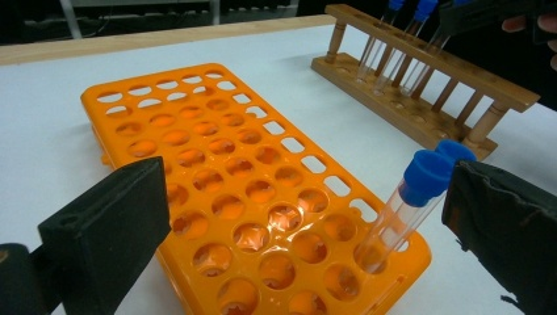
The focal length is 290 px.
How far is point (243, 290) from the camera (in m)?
0.13
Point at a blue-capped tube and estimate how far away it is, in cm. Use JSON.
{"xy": [418, 193], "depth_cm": 10.9}
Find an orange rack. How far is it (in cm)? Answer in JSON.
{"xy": [267, 202], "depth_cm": 16.6}
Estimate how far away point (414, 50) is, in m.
0.29
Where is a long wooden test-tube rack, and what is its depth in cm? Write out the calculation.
Location: (417, 116)
Opposite edges: (397, 128), (431, 54)
Span in the image = sqrt((431 - 397)^2 + (128 - 54)^2) = 81 px
Actual span: about 8.5 cm
Distance from the camera = focal length * actual span / span in the image = 290 * 8.5 / 81 = 30.4 cm
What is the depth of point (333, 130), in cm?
31.0
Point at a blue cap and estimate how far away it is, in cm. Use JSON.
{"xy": [428, 171], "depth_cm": 10.4}
